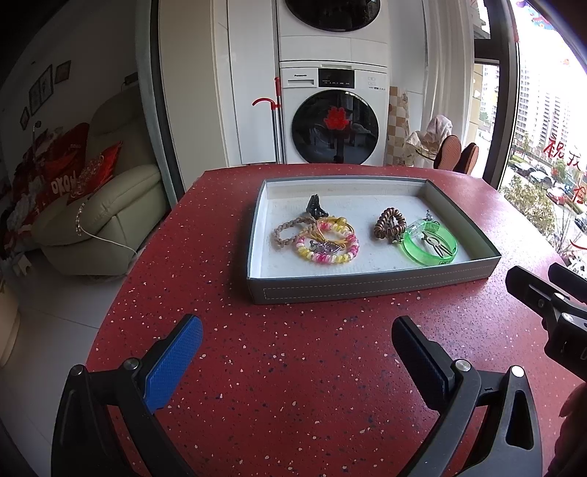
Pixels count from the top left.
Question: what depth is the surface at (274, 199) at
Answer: 0.363 m.

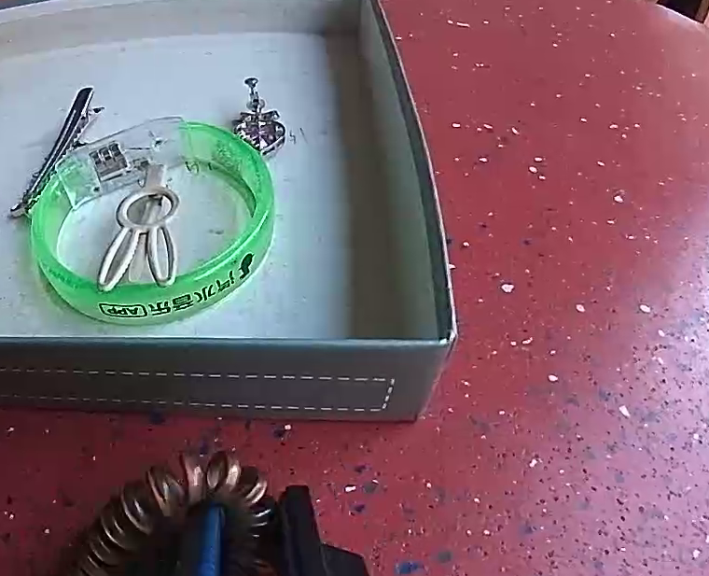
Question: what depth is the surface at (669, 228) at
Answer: 0.209 m.

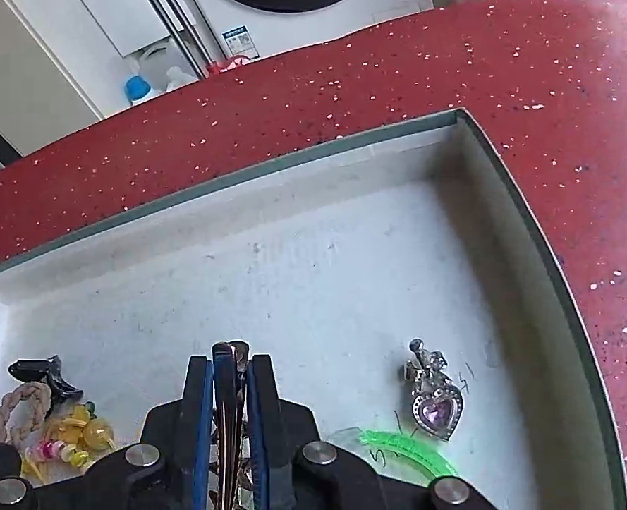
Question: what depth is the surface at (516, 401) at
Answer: 0.136 m.

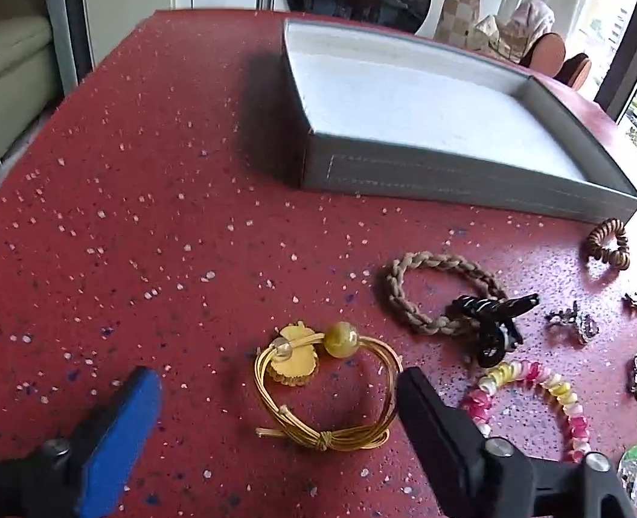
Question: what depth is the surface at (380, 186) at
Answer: 0.204 m.

